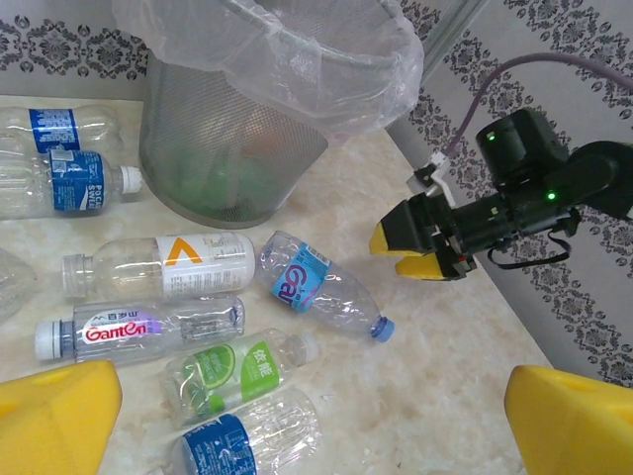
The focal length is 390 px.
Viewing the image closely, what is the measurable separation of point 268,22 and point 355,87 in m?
0.09

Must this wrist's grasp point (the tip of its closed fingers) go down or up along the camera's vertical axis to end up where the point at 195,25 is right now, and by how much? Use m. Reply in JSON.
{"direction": "up", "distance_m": 0.199}

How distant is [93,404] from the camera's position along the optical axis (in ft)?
0.28

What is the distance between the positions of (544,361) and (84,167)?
0.75 m

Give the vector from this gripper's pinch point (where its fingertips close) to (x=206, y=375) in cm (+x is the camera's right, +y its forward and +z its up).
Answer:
(-9.3, 25.3, -8.6)

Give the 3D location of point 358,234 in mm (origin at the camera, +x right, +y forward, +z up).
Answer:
(78, 629, 11)

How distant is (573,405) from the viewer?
0.237ft

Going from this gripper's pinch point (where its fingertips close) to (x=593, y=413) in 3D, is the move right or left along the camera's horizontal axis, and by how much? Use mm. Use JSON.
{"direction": "right", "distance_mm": 49}

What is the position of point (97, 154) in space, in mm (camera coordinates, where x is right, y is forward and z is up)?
(-228, 414, 92)

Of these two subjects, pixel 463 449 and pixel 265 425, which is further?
pixel 463 449

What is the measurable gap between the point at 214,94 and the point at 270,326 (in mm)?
265

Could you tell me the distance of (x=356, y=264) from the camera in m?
0.59

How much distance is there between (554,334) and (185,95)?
0.72 m

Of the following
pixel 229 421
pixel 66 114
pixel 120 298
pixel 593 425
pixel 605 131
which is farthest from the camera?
pixel 605 131

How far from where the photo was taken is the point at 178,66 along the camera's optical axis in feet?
1.14

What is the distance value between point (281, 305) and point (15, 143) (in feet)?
1.12

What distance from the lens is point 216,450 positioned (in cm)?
31.3

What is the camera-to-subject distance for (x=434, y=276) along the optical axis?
0.50 meters

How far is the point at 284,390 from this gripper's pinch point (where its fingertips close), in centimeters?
31.9

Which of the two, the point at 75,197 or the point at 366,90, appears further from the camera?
the point at 75,197

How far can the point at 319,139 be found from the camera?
0.40 metres

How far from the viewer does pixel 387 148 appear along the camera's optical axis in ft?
2.69

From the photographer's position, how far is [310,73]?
1.003 ft

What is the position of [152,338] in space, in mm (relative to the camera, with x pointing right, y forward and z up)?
(-143, 353, -89)

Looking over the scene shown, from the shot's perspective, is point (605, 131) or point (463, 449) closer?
point (463, 449)

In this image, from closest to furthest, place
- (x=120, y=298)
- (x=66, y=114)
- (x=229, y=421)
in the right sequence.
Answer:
(x=229, y=421), (x=120, y=298), (x=66, y=114)

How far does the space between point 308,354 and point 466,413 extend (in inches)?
10.31
